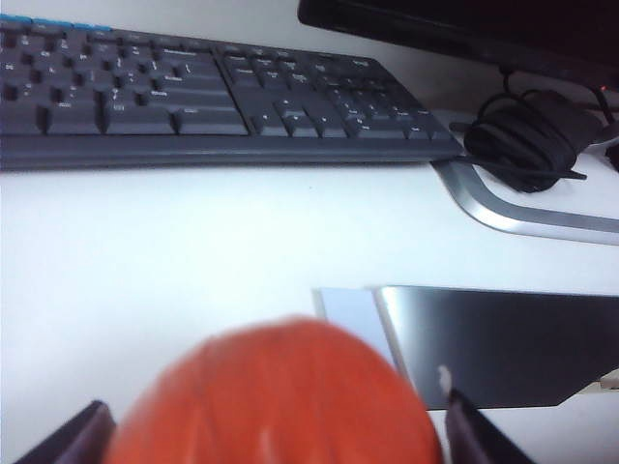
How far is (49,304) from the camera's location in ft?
0.518

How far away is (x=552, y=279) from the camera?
0.828 ft

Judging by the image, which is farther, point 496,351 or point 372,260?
point 372,260

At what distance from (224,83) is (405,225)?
141 mm

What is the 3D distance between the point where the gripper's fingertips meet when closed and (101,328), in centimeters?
9.2

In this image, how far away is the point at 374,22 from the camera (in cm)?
22.3

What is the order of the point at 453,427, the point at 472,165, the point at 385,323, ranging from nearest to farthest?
the point at 453,427 → the point at 385,323 → the point at 472,165

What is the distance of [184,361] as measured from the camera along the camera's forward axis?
153 millimetres

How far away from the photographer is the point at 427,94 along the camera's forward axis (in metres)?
0.408

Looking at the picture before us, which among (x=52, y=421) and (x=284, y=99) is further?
(x=284, y=99)

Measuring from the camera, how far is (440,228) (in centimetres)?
26.1

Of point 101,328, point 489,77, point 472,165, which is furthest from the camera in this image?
point 489,77

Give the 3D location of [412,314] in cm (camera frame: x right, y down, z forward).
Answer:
(4.3, 3.7, 19.7)

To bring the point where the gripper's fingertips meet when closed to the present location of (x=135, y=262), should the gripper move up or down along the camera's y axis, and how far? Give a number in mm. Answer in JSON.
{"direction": "up", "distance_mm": 26}

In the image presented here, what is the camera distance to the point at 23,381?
0.137m

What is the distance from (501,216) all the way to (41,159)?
0.252 metres

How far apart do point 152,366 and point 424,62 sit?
0.349 meters

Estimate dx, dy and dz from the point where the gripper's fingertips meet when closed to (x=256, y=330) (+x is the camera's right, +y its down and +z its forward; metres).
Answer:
(-0.014, -0.001, 0.071)

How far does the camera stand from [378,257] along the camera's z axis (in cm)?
22.6

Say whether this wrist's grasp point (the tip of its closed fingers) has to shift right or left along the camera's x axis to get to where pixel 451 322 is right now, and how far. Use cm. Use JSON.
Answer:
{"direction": "right", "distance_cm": 7.0}

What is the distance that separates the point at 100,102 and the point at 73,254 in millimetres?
86

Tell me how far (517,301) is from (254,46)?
0.825ft

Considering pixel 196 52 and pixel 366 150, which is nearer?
pixel 366 150

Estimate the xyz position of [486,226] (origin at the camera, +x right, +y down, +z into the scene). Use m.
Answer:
(0.106, -0.004, 0.276)

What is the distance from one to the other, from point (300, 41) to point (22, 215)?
271mm

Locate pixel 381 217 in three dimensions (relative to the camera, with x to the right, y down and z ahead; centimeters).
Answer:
(3.7, -0.9, 25.3)

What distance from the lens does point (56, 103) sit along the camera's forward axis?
0.209 meters
